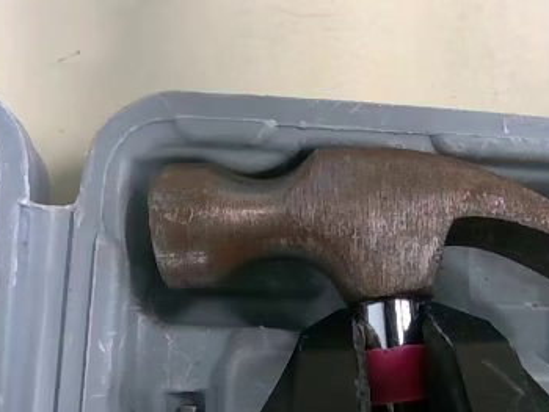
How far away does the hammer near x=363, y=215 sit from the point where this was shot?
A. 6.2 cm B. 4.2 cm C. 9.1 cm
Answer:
C. 9.1 cm
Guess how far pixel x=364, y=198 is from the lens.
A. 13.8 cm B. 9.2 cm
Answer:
B. 9.2 cm
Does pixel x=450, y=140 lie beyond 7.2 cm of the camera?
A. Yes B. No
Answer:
A. Yes
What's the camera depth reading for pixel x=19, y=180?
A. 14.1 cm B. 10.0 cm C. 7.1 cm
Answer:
B. 10.0 cm
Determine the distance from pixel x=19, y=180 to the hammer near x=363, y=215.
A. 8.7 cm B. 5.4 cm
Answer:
B. 5.4 cm
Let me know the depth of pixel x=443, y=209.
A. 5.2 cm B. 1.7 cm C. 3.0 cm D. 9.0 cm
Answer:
D. 9.0 cm
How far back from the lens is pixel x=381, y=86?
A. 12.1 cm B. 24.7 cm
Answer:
A. 12.1 cm
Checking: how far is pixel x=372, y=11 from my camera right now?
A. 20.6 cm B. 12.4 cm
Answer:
B. 12.4 cm
